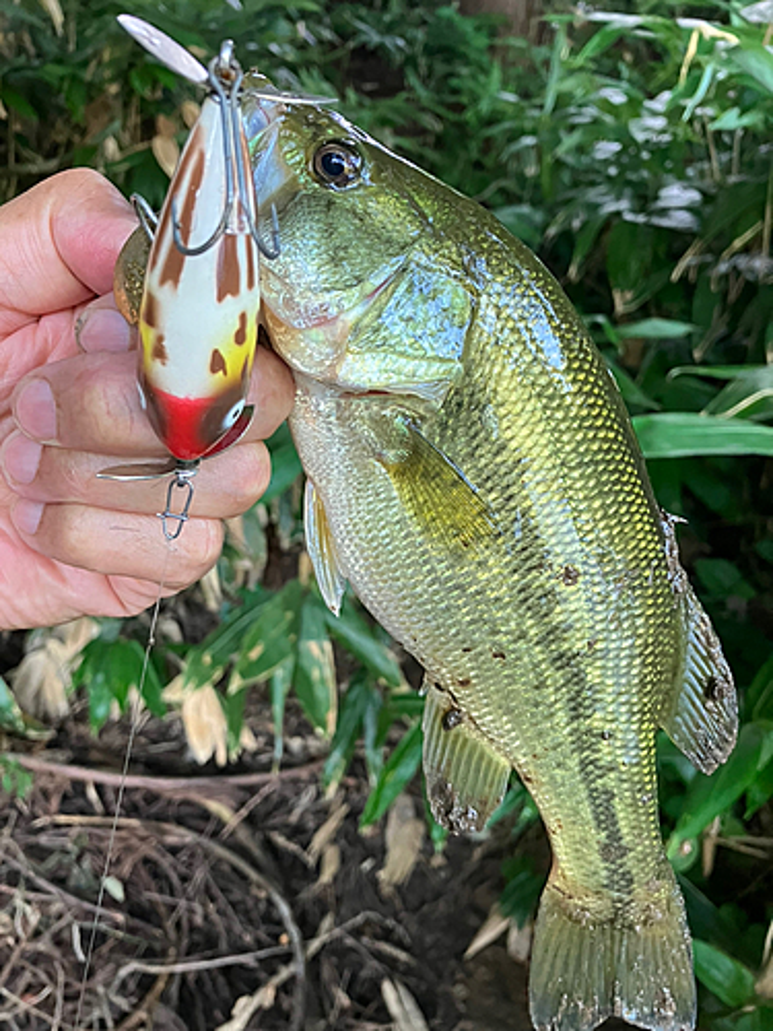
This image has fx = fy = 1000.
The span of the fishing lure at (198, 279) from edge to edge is 27 mm.
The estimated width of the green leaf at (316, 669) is 17 mm.
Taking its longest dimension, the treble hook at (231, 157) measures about 37 mm.
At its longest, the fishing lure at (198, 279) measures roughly 96 mm.
